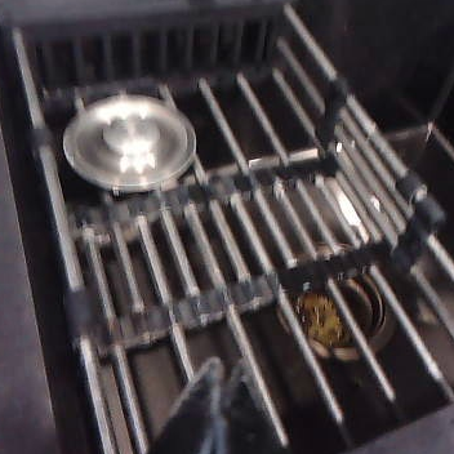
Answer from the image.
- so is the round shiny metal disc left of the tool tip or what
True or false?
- True.
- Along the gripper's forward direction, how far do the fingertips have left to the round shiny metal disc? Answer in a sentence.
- Along where the gripper points, the separation between its tips and the round shiny metal disc is 10.9 inches.
